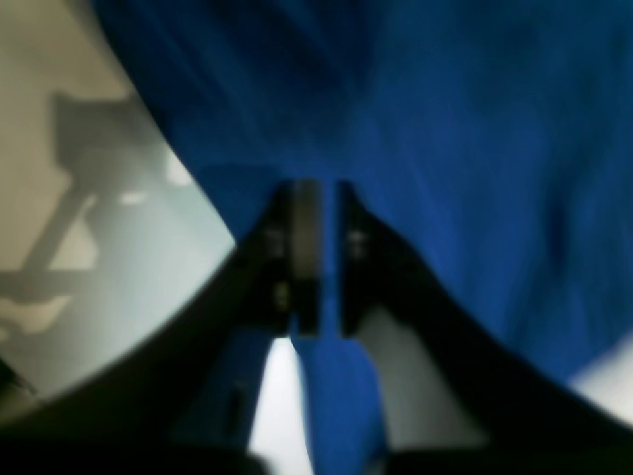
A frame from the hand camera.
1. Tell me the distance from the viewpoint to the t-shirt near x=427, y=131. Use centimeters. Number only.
16.2
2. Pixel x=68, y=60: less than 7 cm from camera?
No.
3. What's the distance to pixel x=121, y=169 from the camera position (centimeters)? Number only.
16.2
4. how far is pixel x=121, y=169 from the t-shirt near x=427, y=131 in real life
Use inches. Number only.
5.4
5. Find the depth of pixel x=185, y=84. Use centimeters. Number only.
14.6
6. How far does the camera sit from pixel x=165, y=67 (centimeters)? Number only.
14.4
